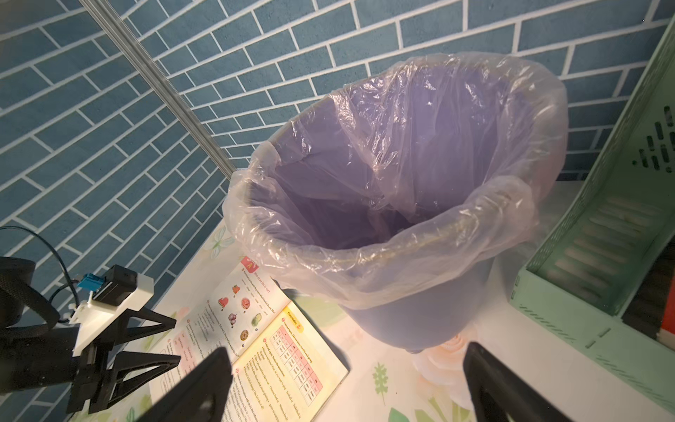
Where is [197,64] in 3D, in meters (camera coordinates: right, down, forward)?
(-0.336, -0.335, 0.556)

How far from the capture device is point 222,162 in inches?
30.94

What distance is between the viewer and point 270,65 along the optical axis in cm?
48.8

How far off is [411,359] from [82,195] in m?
0.733

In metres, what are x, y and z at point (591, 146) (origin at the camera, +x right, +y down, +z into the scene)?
(0.413, -0.110, 0.389)

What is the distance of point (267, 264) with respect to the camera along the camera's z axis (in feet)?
0.534

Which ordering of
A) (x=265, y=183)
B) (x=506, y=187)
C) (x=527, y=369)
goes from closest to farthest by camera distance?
(x=506, y=187) < (x=265, y=183) < (x=527, y=369)

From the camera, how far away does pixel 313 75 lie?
472 millimetres

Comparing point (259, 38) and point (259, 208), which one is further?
point (259, 38)

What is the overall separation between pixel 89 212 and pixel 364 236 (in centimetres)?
62.3

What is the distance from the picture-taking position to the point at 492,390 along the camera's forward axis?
0.076 meters

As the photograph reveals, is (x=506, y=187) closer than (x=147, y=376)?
Yes

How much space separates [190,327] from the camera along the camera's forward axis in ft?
1.683

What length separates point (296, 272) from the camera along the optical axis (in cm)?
15.0

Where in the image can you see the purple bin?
[401, 321]

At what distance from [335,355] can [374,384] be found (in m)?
0.071

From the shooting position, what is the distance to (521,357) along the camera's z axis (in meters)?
0.299

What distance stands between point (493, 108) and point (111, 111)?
0.769 meters
